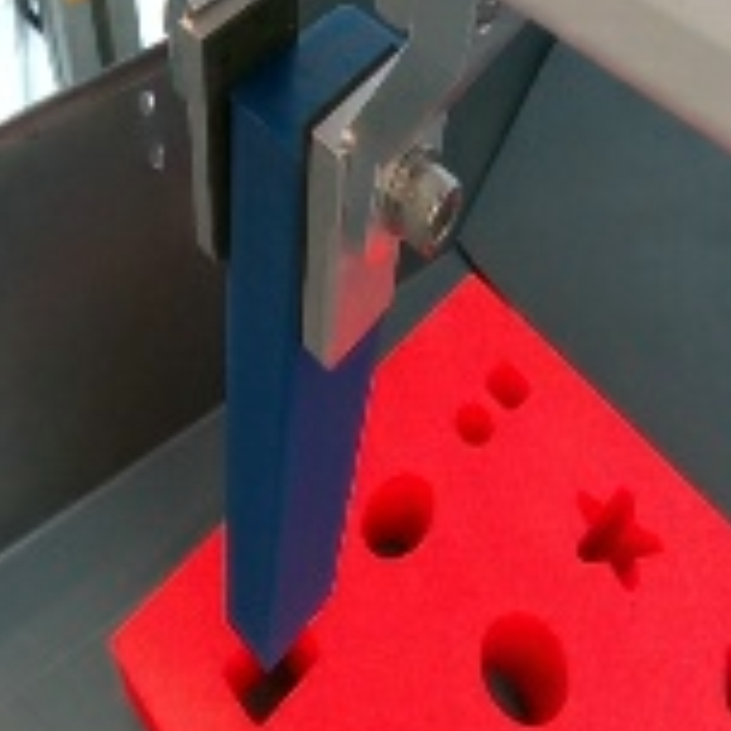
Question: distance camera pixel (108, 584)
Reply in plain English.
Answer: Estimated at 35.0 cm.

Question: For pixel (180, 319) and pixel (329, 411), whose distance to the camera is larger? Reply in plain English.
Answer: Looks like pixel (180, 319).

Question: Which sits in front relative to the camera, pixel (406, 363) or pixel (276, 69)? Reply in plain English.
Answer: The nearer one is pixel (276, 69).

